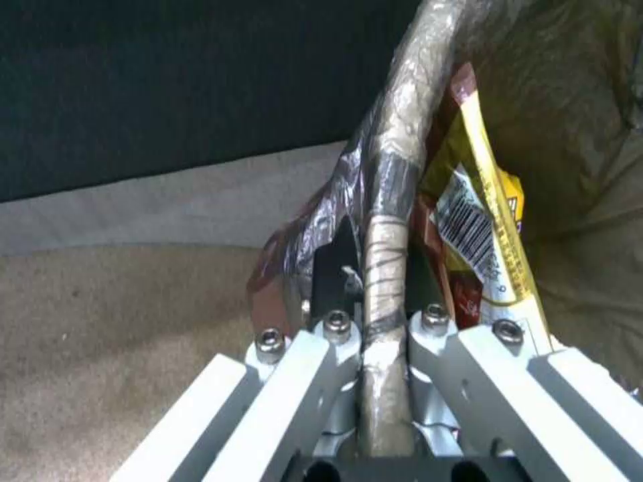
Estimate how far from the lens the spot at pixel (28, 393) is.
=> 35.0 cm
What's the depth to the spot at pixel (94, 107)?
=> 21.7 cm
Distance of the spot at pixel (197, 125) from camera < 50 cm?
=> Yes
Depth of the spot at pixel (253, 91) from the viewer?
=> 23.8 cm
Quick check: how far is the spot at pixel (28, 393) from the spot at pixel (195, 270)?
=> 19.6 cm
